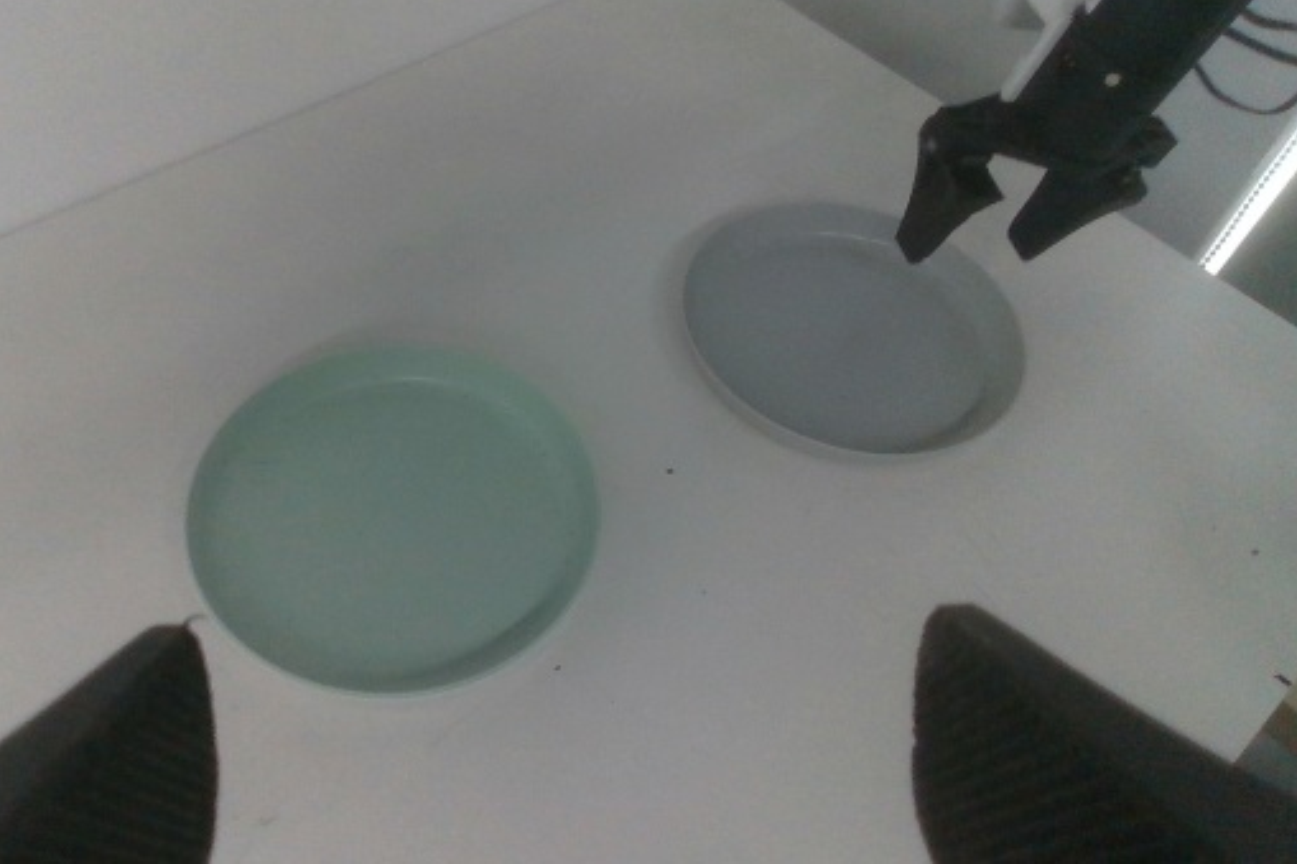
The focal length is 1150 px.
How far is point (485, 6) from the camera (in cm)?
81.0
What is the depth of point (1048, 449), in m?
0.608
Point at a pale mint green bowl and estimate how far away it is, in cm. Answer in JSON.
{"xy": [391, 518], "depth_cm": 55.6}
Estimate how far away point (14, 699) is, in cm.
48.8
